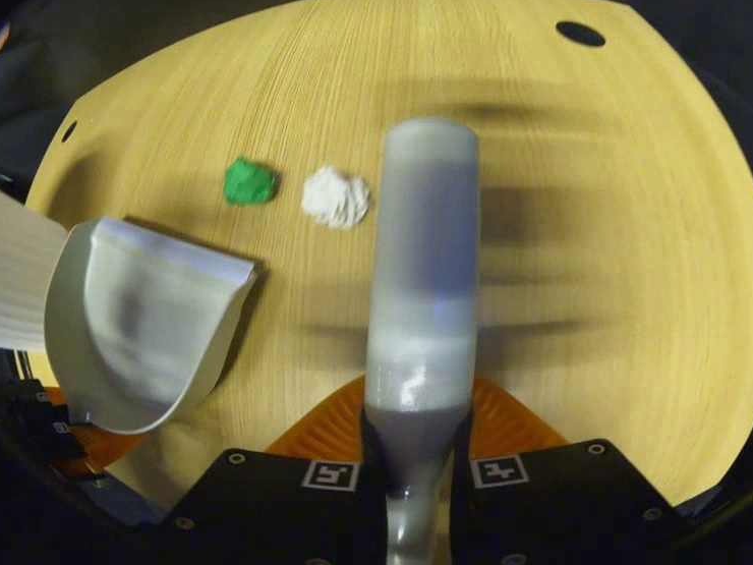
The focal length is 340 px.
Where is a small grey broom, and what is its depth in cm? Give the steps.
Location: (424, 252)
Endpoints: (367, 355), (474, 361)
Apparent span = sqrt((474 - 367)^2 + (361 - 355)^2) = 107 px
True span ≈ 3.3 cm
Depth = focal length * true span / apparent span = 340 * 3.3 / 107 = 10.5 cm
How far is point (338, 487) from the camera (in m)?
0.06
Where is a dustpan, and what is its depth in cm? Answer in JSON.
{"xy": [142, 324], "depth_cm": 19.4}
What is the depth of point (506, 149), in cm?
18.1
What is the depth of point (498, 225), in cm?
17.3
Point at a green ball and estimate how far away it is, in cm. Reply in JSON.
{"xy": [249, 180], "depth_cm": 18.7}
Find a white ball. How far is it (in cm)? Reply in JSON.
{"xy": [336, 196], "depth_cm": 17.3}
